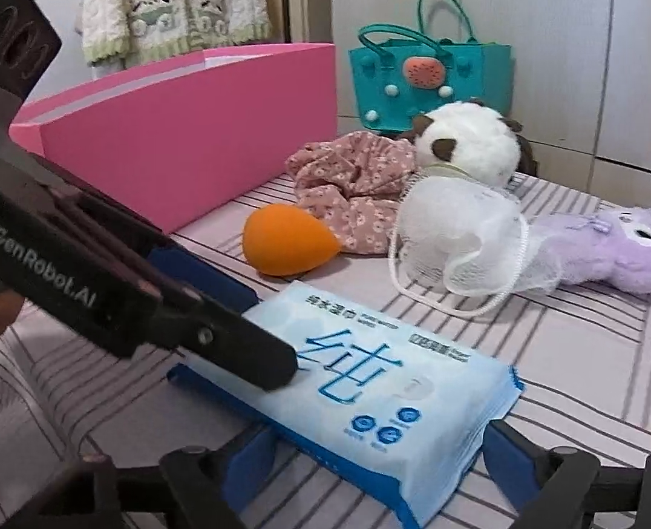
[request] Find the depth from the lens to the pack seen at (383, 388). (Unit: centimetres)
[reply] Around 15.5 cm
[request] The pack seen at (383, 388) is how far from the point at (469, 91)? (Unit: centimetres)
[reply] Around 83.8 cm
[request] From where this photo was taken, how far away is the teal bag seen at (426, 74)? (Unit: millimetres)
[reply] Around 842 mm
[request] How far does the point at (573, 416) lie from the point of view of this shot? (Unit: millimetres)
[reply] Around 157 mm
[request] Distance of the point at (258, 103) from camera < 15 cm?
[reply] No
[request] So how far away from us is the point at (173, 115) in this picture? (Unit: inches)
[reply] Around 11.4 in
